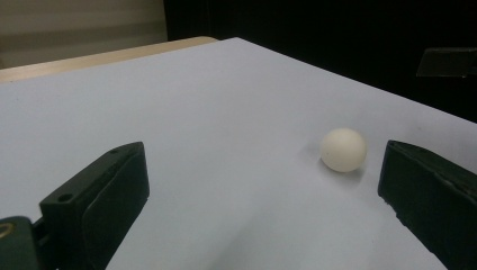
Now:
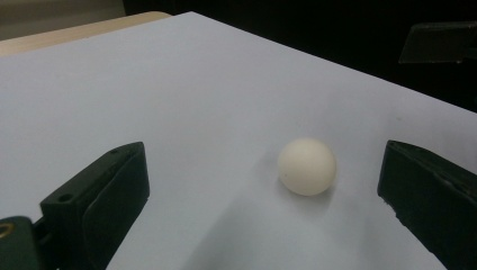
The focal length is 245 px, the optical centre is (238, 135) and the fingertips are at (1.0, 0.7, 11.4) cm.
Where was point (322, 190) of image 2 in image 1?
[355, 168]
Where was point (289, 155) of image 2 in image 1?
[330, 139]
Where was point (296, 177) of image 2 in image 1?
[336, 154]
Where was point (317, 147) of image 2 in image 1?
[353, 134]
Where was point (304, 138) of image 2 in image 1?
[342, 128]
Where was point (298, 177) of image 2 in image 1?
[337, 154]
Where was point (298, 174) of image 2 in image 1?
[338, 152]
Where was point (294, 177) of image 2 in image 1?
[333, 155]
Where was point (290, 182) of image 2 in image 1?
[330, 160]
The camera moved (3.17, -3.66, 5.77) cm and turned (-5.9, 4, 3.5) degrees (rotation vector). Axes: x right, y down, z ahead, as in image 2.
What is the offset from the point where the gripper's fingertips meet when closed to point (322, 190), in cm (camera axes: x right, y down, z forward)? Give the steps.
Same point in image 1: (355, 168)
Lens distortion: small
Without the rotation = (355, 168) rotated by (5.9, -4, -3.5) degrees = (335, 136)
Shift in y = 136 - 190 = -54 px
Pixels from centre = 136 - 135 = 1 px
Depth = (focal length * move down - pixels from centre * move ahead) / shift = (245 * (-3.66) - 1 * 5.77) / (-54) = (-896.7 - 5.77) / (-54) = -902.47 / (-54) = 16.7 cm
Right of the camera = (x - centre x) * depth / focal length = (322 - 238) * 16.7 / 245 = 5.7 cm
Down from the camera = (y - centre y) * depth / focal length = (190 - 135) * 16.7 / 245 = 3.7 cm
Offset = (right, down, depth) - fingertips = (5.7, 3.7, 16.7) - (1.0, 0.7, 11.4) = (4.7, 3.0, 5.3) cm
Between the fingers? no
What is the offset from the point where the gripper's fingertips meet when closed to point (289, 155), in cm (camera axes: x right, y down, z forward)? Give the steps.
Same point in image 1: (330, 139)
Lens distortion: small
Without the rotation = (330, 139) rotated by (5.9, -4, -3.5) degrees = (311, 109)
Shift in y = 109 - 155 = -46 px
Pixels from centre = 109 - 135 = -26 px
Depth = (focal length * move down - pixels from centre * move ahead) / shift = (245 * (-3.66) - (-26) * 5.77) / (-46) = (-896.7 - (-150.02)) / (-46) = -746.68 / (-46) = 16.2 cm
Right of the camera = (x - centre x) * depth / focal length = (289 - 238) * 16.2 / 245 = 3.4 cm
Down from the camera = (y - centre y) * depth / focal length = (155 - 135) * 16.2 / 245 = 1.3 cm
Offset = (right, down, depth) - fingertips = (3.4, 1.3, 16.2) - (1.0, 0.7, 11.4) = (2.4, 0.6, 4.8) cm
Between the fingers? no
